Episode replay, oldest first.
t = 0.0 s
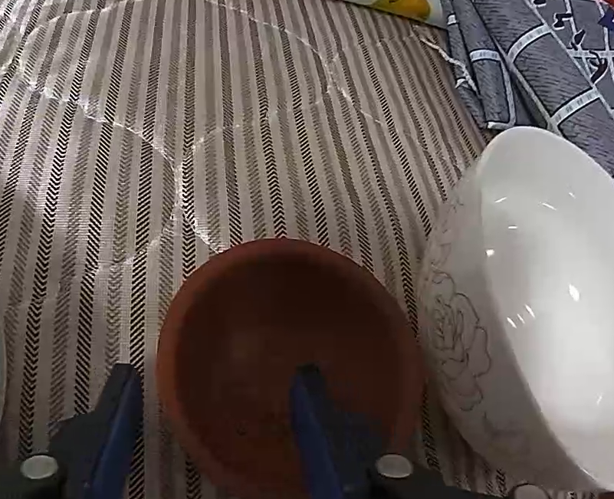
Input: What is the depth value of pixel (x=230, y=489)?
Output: 3.8 inches
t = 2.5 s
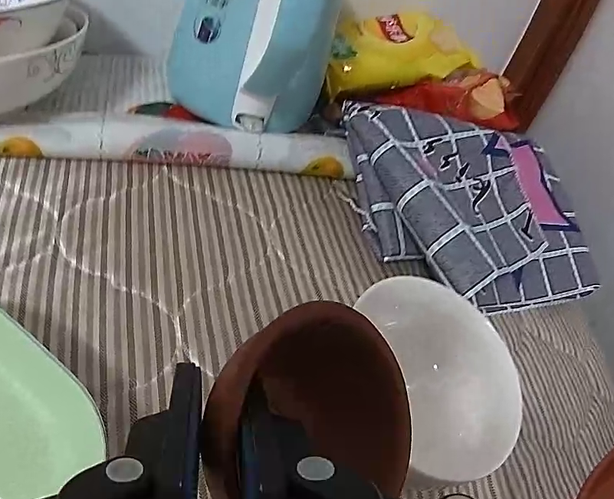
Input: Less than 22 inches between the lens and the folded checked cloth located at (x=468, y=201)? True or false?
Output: true
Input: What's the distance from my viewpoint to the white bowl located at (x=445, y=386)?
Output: 11.1 inches
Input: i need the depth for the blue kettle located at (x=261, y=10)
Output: 12.9 inches
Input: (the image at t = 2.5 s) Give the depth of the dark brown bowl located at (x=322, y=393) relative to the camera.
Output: 5.1 inches
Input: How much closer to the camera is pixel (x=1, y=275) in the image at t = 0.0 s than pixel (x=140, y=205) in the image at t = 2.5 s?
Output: 7.6 inches
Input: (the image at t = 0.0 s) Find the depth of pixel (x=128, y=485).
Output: 4.4 inches
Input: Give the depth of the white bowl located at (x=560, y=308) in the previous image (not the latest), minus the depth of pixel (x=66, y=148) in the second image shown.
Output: -5.4 inches
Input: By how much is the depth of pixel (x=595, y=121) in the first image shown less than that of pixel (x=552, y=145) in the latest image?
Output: 16.7 inches
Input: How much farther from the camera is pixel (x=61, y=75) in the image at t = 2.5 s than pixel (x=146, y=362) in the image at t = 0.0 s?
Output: 7.2 inches
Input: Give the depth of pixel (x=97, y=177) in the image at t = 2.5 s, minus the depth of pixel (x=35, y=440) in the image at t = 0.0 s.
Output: 8.5 inches
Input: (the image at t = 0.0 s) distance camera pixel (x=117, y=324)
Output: 5.2 inches
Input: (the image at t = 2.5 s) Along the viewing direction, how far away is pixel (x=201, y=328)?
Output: 10.8 inches
